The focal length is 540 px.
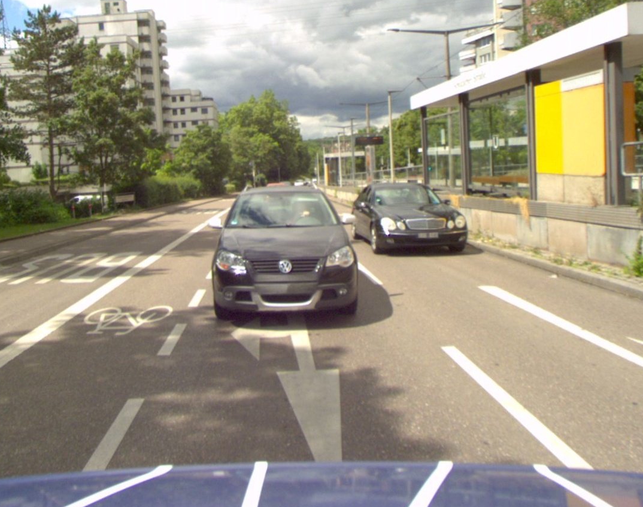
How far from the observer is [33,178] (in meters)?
62.8

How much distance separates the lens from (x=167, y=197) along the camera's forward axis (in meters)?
37.7

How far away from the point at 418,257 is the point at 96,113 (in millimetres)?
23396

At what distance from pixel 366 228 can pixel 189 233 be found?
7.84m

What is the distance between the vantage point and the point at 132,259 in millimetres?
12238

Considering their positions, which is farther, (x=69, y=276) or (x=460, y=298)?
(x=69, y=276)

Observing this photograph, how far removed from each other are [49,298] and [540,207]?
8.52 metres

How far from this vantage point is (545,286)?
8.59 metres

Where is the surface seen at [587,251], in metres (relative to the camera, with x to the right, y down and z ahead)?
(4.03, -0.10, 8.98)

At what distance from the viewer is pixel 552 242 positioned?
9.90 metres

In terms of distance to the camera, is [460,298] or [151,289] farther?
[151,289]

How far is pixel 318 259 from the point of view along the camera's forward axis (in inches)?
243

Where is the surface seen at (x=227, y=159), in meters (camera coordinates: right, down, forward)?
(-9.76, -9.63, 54.03)

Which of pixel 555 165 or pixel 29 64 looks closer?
pixel 555 165

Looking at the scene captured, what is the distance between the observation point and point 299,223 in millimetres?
7656

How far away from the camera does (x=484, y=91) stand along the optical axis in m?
11.9

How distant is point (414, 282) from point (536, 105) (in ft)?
13.2

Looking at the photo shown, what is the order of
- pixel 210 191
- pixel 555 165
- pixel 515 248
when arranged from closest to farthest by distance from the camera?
pixel 555 165 → pixel 515 248 → pixel 210 191

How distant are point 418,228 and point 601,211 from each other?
3.66 m

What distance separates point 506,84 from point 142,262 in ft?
27.4

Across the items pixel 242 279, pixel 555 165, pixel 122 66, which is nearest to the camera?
pixel 242 279

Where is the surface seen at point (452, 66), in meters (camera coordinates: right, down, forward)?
(7.24, -10.64, 30.68)

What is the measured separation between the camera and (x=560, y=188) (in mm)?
9558
